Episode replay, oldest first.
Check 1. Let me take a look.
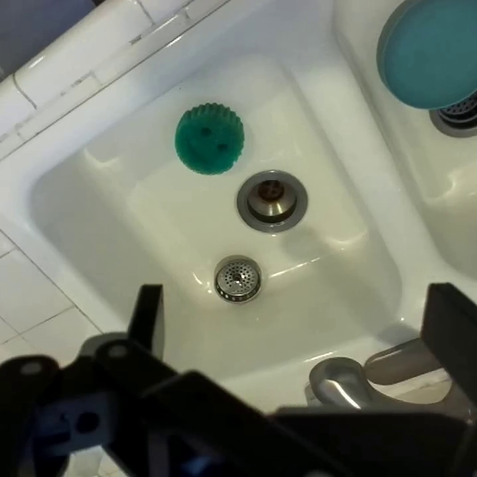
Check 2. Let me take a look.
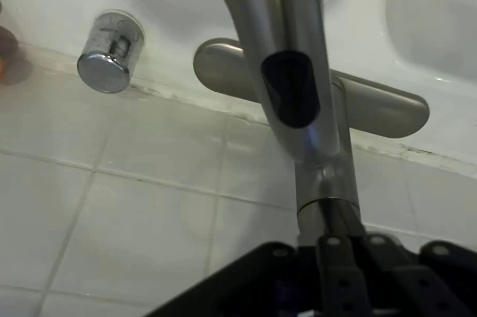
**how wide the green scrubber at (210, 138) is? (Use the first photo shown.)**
About 10.0 centimeters

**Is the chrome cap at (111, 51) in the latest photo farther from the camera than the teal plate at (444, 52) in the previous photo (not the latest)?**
No

